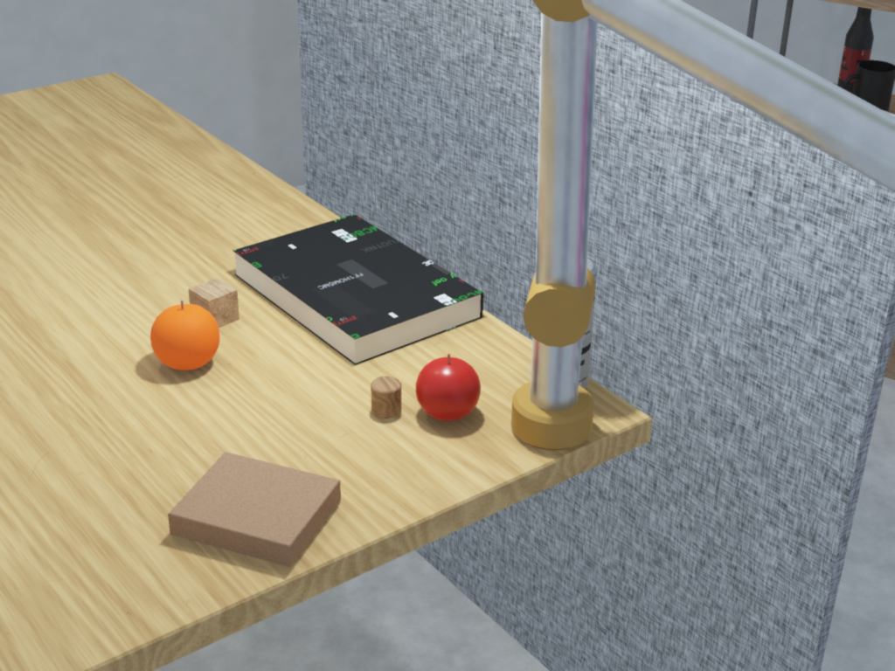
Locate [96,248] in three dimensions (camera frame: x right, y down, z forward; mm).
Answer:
(-409, -101, 1543)

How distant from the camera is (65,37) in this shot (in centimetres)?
353.5

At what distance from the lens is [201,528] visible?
42.33 inches

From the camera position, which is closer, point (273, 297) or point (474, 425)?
point (474, 425)

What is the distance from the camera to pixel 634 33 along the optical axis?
98.3 centimetres

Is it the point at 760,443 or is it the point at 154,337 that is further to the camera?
the point at 760,443

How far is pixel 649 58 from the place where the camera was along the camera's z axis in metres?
1.602

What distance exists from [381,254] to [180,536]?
48.4cm

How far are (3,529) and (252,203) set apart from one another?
664mm

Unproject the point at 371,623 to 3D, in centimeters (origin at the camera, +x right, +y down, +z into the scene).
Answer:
(-13.2, 50.1, 230.3)

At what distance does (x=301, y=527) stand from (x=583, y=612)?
1.097 meters

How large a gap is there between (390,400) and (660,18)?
449 millimetres

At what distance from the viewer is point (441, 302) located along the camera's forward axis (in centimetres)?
138.0

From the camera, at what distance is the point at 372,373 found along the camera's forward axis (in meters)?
1.316

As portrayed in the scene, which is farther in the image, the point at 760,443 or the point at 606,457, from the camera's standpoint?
the point at 760,443

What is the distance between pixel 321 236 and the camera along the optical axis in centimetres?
151.1

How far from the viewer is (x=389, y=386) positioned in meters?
1.239
